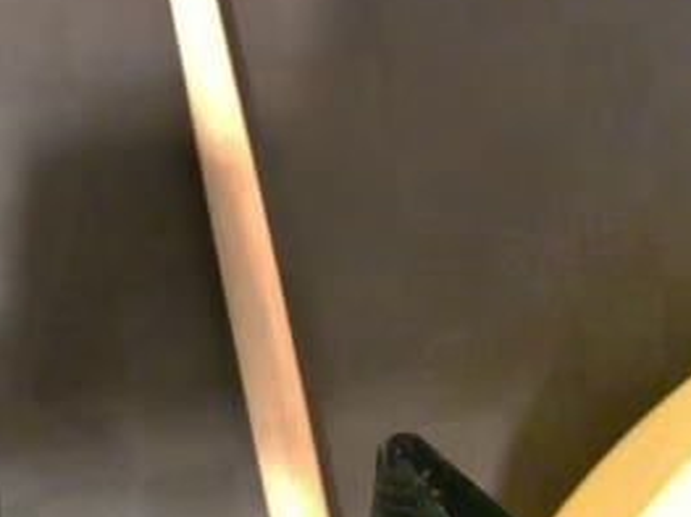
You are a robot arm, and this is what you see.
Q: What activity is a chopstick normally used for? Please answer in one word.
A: Eating
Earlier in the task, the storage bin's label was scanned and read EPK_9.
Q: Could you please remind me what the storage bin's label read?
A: The storage bin's label read EPK_9.
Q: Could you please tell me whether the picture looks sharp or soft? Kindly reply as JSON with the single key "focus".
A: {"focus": "soft"}
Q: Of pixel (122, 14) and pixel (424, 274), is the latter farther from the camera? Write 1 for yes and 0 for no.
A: 1
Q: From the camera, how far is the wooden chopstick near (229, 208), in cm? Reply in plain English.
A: Measured from the camera, the wooden chopstick near (229, 208) is 10.5 centimeters away.
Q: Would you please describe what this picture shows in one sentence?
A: A long, thin, light wooden stick lies across a dark grey surface, with a dark pointed shape at the bottom edge and part of a curved yellow object in the lower right corner.
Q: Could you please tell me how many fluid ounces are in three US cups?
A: There are 24 US fluid ounces in three US cups.
